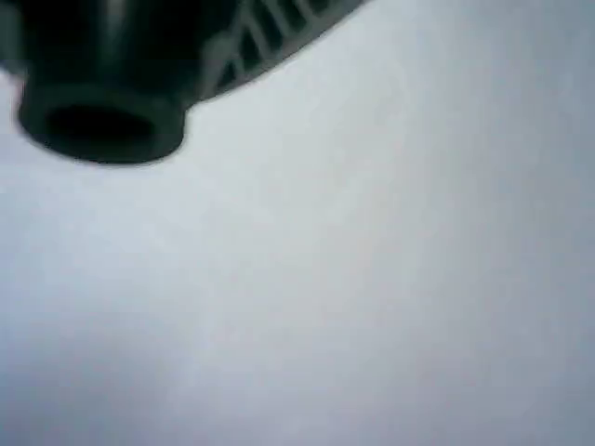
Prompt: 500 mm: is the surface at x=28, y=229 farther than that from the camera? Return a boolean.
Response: False

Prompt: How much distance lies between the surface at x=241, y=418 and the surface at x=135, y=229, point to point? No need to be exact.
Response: 129 mm

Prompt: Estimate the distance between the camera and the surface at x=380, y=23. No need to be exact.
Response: 160 mm

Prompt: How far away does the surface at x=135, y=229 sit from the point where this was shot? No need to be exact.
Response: 198 mm

